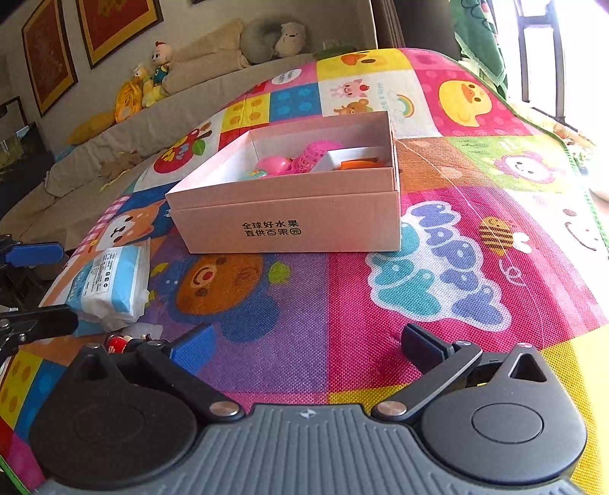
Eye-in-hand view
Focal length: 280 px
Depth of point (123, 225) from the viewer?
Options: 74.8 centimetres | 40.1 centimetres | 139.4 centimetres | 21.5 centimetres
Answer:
40.1 centimetres
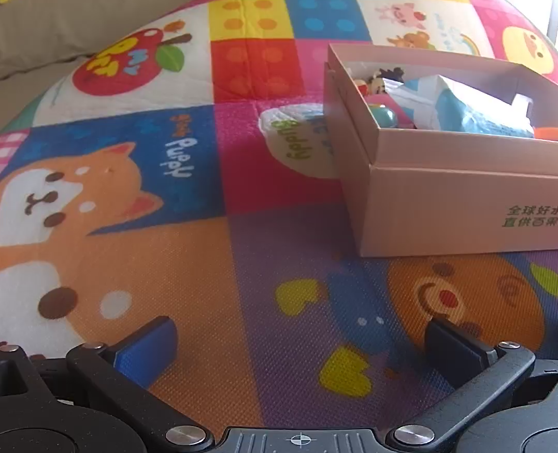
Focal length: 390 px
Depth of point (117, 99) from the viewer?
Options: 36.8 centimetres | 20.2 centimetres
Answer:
36.8 centimetres
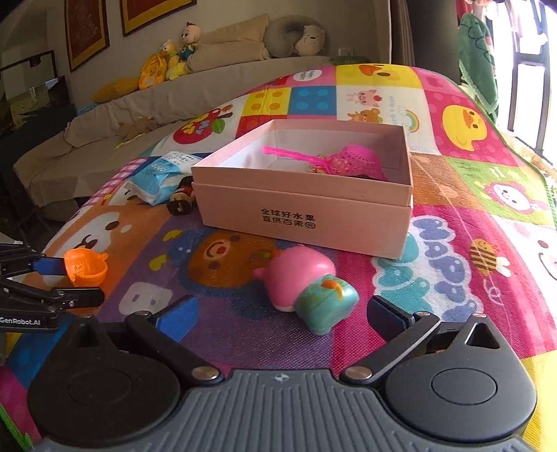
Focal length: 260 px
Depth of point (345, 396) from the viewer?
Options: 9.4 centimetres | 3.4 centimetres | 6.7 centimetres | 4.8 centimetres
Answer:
4.8 centimetres
